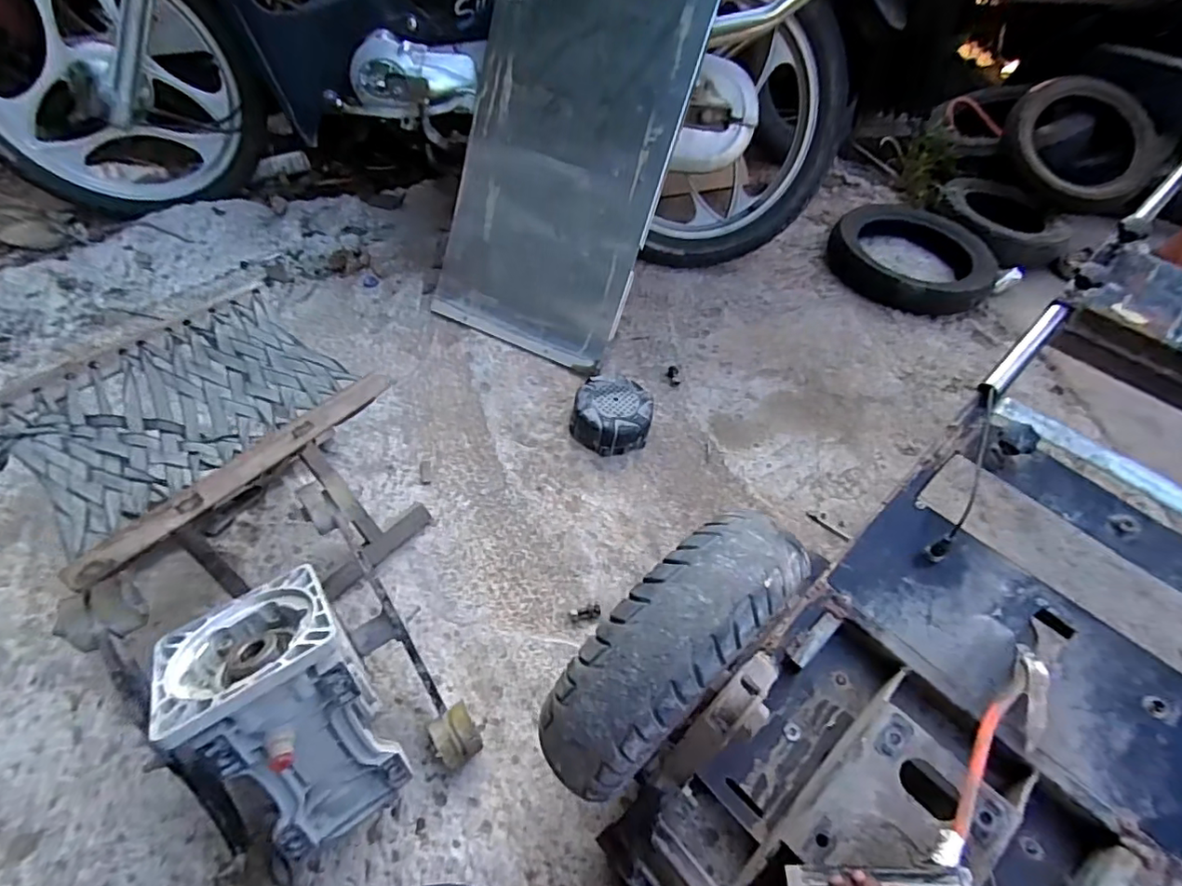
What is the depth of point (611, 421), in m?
0.898
